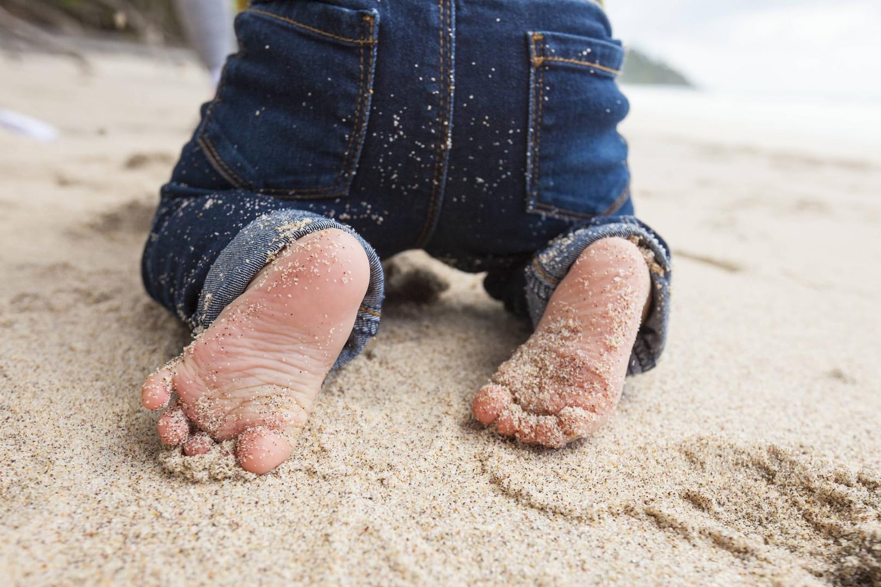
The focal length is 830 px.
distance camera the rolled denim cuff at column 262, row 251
378 mm
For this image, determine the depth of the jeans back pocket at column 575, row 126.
437 mm
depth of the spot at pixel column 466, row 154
423 mm
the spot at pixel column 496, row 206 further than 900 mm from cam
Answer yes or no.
No
